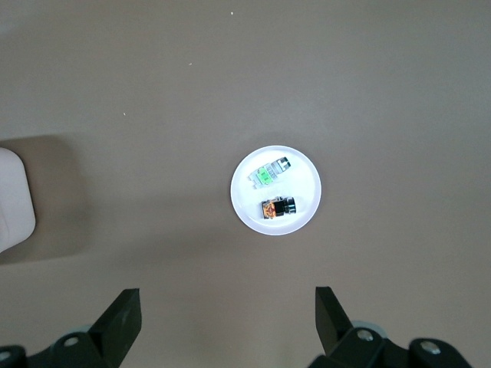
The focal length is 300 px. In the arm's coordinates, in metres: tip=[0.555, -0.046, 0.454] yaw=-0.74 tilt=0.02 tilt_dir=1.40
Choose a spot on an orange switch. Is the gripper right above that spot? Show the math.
Orange switch: at (277, 208)
Where the gripper would land: (242, 192)
Offset right in the image ≈ 0.070 m
Offset up in the image ≈ -0.029 m
Image right, in the arm's axes = (cos(yaw), sin(yaw)) = (cos(-0.74), sin(-0.74)) = (0.738, -0.674)
Image up, in the arm's axes = (-sin(yaw), cos(yaw)) = (0.674, 0.738)
Move = offset right × image right + offset up × image up = 0.070 × (0.738, -0.674) + (-0.029) × (0.674, 0.738) = (0.032, -0.069) m
Goal = tip + move = (0.555, -0.046) + (0.032, -0.069) = (0.587, -0.115) m
Distance to move = √(0.032² + (-0.069)²) = 0.076 m
Lined up (within 0.02 m)? 0.076 ≥ 0.02, so no
